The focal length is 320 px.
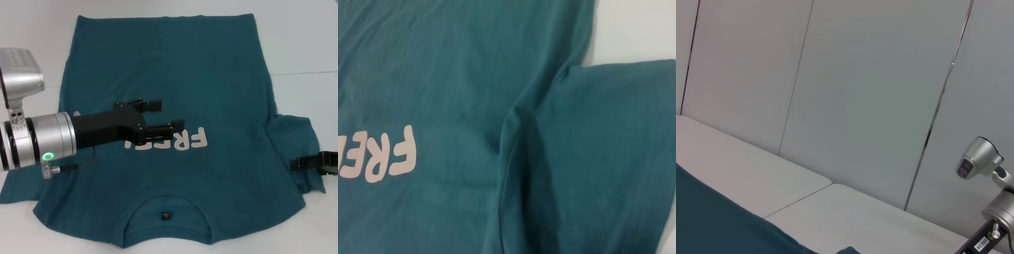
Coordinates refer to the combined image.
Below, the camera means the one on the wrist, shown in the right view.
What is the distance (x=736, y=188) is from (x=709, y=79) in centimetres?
49.1

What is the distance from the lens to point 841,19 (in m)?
0.82

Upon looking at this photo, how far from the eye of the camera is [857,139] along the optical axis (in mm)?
836

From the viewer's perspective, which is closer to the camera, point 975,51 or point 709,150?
point 975,51

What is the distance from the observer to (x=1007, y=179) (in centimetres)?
53.0

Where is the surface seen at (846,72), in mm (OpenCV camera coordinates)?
(13, -146, 831)

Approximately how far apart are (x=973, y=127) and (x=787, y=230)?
1.489ft

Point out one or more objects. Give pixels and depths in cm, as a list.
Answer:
- shirt (713, 221): 52.5 cm
- panelled wall (860, 95): 82.0 cm

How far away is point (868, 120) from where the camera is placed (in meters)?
0.82

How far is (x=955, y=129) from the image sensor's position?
28.97 inches

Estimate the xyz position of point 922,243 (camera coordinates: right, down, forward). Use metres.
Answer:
(0.162, 0.228, 0.645)

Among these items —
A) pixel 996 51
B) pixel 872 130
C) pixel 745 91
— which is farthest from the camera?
pixel 745 91

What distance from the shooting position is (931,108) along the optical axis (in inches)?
29.67

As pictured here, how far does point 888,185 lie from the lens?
0.81 metres

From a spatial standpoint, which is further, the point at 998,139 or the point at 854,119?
the point at 854,119

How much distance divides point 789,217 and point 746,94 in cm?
48.5

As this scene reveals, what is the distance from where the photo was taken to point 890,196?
812 millimetres

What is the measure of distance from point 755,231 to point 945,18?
1.935ft
